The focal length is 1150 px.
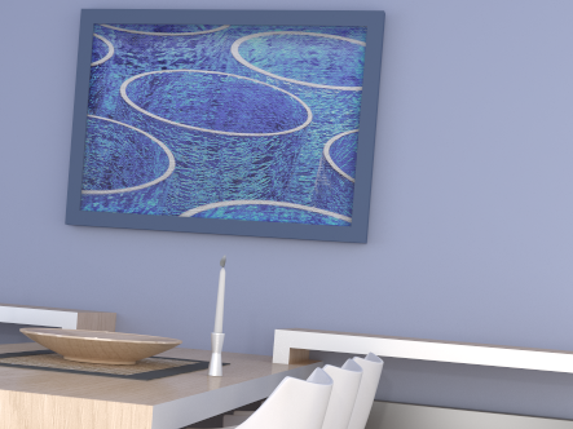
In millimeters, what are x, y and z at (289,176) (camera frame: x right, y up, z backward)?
(8, 149, -4596)

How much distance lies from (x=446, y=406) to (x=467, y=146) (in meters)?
1.01

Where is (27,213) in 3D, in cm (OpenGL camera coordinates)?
(-111, 1, -486)

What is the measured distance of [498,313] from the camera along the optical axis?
4474 mm

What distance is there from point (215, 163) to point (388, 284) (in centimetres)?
85

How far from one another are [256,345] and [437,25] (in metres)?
1.44

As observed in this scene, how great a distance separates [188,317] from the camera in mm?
4691

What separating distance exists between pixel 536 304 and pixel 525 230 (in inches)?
11.1

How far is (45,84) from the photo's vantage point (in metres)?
4.89

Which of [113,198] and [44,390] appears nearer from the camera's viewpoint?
[44,390]

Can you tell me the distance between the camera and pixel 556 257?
445cm

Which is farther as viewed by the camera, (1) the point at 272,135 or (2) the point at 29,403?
(1) the point at 272,135

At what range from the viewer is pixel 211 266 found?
4692 millimetres

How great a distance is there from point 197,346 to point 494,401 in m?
1.19

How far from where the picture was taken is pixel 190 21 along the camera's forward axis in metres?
4.72

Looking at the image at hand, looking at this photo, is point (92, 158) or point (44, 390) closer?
point (44, 390)

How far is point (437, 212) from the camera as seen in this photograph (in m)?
4.55

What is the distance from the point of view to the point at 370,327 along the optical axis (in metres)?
4.56

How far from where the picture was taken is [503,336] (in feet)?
14.6

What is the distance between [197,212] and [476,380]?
128 cm

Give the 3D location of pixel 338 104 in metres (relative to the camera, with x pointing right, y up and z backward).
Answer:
(0.20, 0.43, -4.58)
